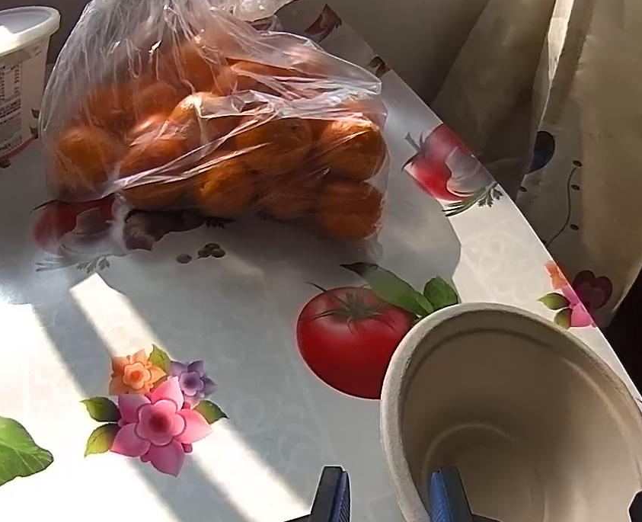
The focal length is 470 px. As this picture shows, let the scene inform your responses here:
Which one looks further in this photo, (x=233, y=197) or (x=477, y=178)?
(x=477, y=178)

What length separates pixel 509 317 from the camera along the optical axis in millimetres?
185

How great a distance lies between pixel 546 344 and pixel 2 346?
247 millimetres

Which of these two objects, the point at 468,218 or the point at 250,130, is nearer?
the point at 250,130

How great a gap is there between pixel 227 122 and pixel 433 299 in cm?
14.8

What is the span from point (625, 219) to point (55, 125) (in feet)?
1.49

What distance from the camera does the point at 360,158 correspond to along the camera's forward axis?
0.826 feet

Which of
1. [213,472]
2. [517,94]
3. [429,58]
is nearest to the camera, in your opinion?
[213,472]

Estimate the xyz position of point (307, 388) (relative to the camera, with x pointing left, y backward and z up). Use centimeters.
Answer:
(0.6, -19.7, -5.4)

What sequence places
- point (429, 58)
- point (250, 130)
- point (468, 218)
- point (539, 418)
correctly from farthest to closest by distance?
point (429, 58), point (468, 218), point (250, 130), point (539, 418)

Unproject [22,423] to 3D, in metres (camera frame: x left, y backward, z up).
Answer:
(0.124, -0.155, -0.057)

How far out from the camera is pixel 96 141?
23.5 cm

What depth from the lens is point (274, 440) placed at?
17.6 centimetres

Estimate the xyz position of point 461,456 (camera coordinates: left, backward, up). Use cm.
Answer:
(-5.9, -17.9, -8.2)

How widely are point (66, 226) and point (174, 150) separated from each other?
0.07 meters

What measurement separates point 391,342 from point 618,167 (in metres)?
0.30

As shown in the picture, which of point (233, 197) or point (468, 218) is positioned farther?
point (468, 218)

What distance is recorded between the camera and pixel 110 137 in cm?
23.9

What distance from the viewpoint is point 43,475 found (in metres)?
0.14

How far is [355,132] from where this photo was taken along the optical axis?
9.79 inches

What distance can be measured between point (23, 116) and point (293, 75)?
0.623 ft

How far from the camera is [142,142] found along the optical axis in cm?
23.6

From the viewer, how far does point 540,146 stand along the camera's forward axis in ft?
1.26
